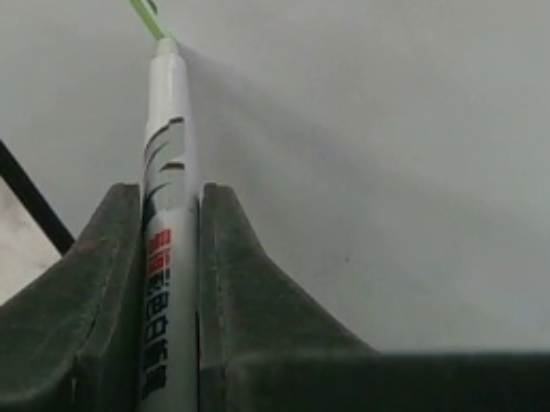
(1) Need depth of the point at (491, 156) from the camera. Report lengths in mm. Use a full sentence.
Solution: In camera coordinates, the point at (491, 156) has a depth of 194 millimeters.
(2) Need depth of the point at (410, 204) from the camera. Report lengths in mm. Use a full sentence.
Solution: In camera coordinates, the point at (410, 204) has a depth of 202 millimeters.
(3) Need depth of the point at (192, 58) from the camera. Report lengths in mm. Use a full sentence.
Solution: In camera coordinates, the point at (192, 58) has a depth of 176 millimeters.
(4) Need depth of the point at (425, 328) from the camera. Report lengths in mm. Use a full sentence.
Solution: In camera coordinates, the point at (425, 328) has a depth of 227 millimeters.
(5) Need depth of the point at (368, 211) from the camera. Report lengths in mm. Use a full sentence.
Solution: In camera coordinates, the point at (368, 211) has a depth of 203 millimeters.
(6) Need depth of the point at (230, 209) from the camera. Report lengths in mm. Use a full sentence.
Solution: In camera coordinates, the point at (230, 209) has a depth of 134 millimeters.
